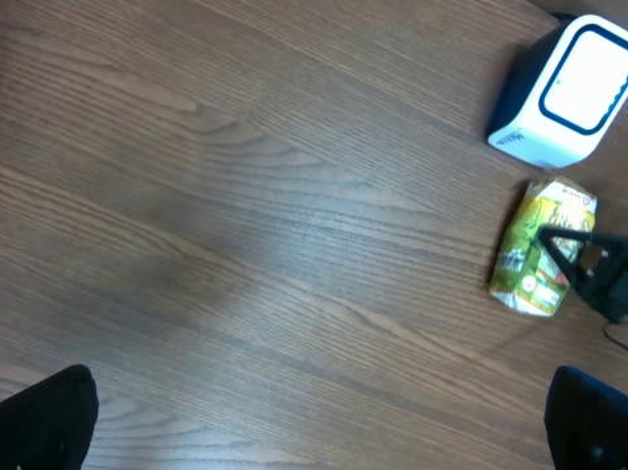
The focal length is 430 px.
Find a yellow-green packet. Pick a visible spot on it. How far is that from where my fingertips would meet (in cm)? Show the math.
Where the fingertips would meet: pixel (310, 391), depth ≈ 9.5 cm
Yellow-green packet: pixel (528, 285), depth ≈ 42.9 cm
Ahead = object depth − fingertip depth = 42.9 − 9.5 = 33.4 cm
Right of the fingertips ≈ 21.5 cm
Down from the fingertips ≈ 1.3 cm
Distance = √(ahead² + right² + down²) = √(33.4² + 21.5² + 1.3²) = 39.7 cm
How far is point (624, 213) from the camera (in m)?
0.494
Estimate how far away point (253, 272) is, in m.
0.416
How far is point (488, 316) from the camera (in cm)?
46.5
